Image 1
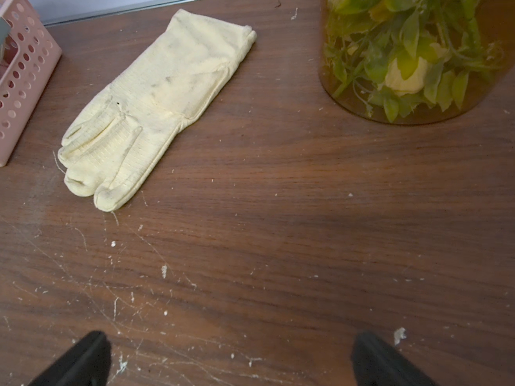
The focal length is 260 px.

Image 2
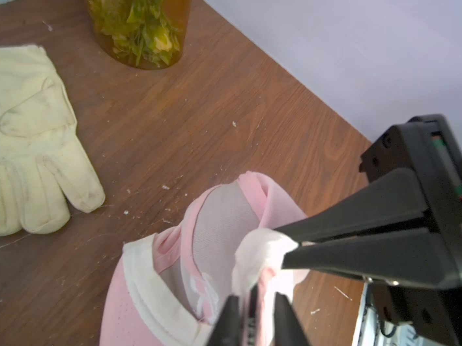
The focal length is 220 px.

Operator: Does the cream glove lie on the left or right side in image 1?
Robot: left
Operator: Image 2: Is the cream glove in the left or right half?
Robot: left
